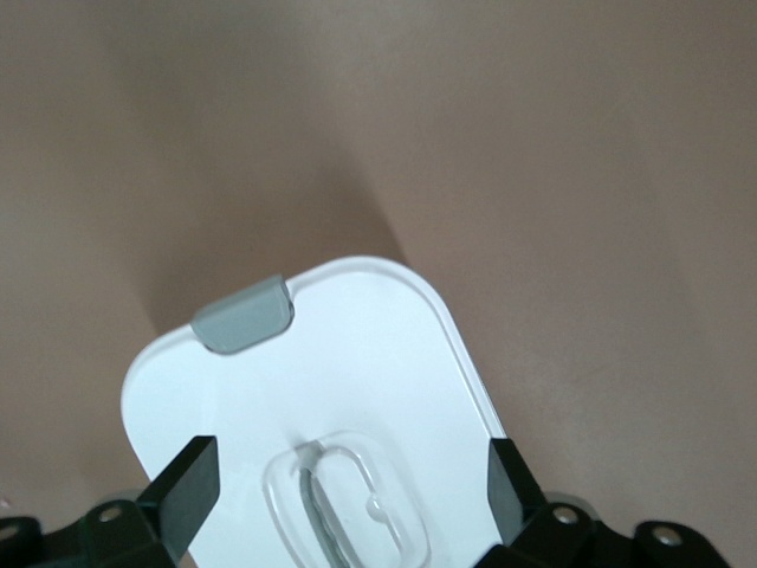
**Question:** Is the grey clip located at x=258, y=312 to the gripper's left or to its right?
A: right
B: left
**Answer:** B

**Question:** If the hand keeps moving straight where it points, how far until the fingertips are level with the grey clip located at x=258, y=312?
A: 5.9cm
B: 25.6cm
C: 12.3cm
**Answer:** C

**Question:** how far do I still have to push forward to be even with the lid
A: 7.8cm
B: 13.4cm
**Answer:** B

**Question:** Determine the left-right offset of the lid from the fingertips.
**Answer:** Left: 0.9cm

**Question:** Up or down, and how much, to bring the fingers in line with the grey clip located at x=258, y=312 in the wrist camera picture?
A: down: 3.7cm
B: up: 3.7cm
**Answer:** B

